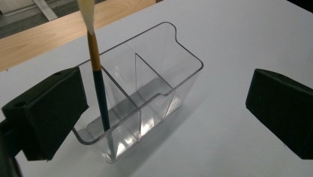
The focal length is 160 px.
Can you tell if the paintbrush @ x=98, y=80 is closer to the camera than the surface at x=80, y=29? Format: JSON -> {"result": true}
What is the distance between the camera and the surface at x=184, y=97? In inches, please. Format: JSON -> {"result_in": 8.3}
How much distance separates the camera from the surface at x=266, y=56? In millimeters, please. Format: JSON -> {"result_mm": 306}
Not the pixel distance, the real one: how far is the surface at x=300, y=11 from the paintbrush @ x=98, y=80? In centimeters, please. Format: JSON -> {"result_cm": 52.1}
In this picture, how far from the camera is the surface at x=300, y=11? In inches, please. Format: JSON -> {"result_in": 15.9}
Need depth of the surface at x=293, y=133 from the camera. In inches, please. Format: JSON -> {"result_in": 2.6}
